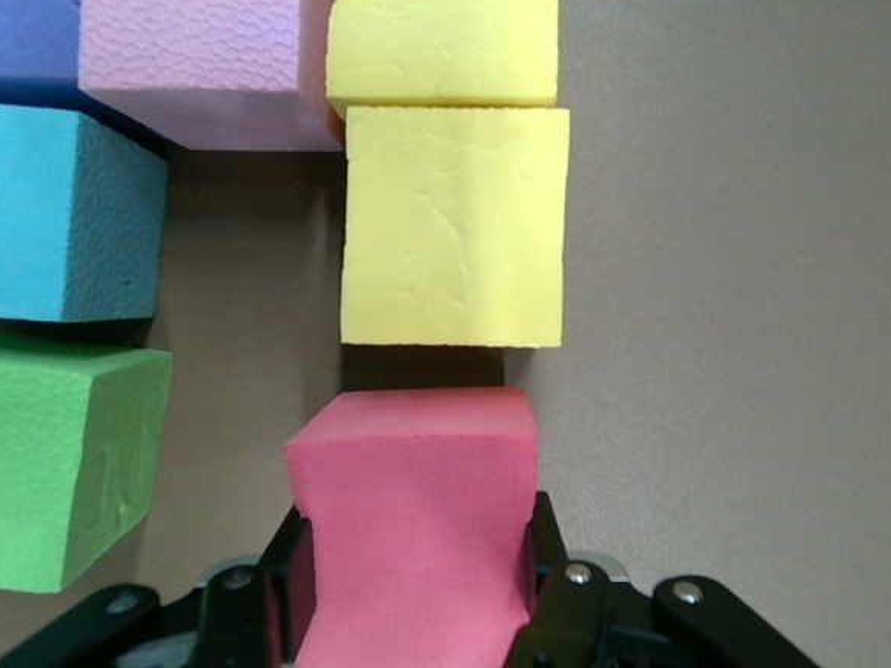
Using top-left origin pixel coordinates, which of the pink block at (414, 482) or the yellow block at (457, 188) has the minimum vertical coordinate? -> the yellow block
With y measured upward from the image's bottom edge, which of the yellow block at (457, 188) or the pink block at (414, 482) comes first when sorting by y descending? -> the yellow block
